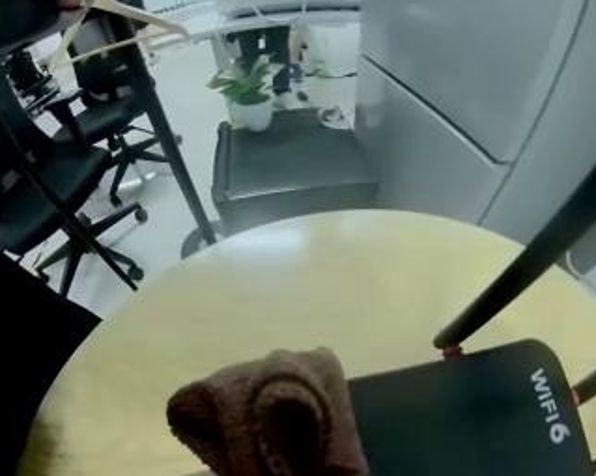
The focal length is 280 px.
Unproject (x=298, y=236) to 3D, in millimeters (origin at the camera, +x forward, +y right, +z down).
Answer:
(247, 0, -2)

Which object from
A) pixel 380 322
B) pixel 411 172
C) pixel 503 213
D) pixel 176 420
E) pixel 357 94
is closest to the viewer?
pixel 176 420

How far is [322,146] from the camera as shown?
77.0 centimetres

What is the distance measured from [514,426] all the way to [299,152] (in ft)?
2.408

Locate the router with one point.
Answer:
[486,435]

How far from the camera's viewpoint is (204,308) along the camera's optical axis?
0.202 meters

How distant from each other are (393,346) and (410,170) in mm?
505

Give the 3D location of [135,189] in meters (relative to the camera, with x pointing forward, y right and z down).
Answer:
(1.518, -0.910, -0.318)

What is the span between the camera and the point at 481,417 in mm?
105

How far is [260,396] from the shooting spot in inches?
3.01

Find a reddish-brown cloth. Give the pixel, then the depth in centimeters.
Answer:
[266,435], 7.0 centimeters

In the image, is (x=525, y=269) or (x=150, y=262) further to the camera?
(x=150, y=262)

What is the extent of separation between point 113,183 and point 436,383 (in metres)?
1.726

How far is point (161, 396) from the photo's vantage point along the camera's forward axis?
0.157 metres

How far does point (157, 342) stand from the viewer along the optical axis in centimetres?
18.4

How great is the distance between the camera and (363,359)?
0.568ft

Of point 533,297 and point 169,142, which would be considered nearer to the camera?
point 533,297

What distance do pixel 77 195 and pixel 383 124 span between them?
89.1cm

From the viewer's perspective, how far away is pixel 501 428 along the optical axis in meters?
0.100
